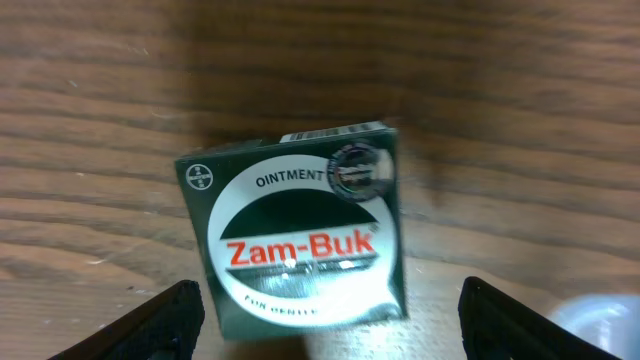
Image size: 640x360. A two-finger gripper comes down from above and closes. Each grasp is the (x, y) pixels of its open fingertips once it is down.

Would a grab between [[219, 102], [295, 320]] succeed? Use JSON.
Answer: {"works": true}

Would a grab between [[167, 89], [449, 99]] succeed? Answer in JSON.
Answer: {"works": false, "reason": "slips"}

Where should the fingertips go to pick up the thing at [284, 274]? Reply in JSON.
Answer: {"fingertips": [[182, 214], [433, 222]]}

